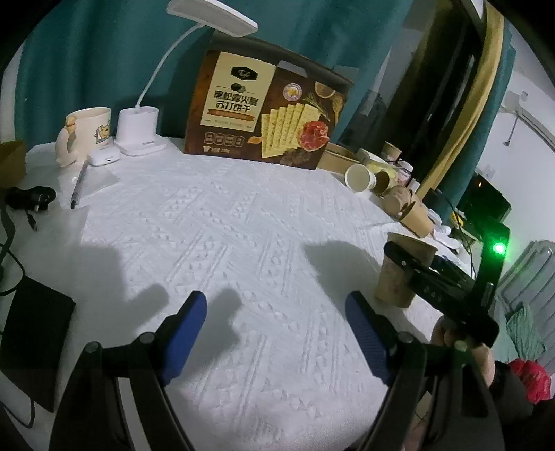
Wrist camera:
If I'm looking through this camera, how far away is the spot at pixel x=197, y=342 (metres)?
0.153
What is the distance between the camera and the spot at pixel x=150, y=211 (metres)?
0.240
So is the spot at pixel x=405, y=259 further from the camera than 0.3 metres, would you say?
No.
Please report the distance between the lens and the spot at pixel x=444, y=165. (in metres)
0.872
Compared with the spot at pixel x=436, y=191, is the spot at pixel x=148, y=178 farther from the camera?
No.
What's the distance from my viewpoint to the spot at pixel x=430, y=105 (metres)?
0.841
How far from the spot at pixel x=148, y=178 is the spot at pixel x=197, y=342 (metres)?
0.264
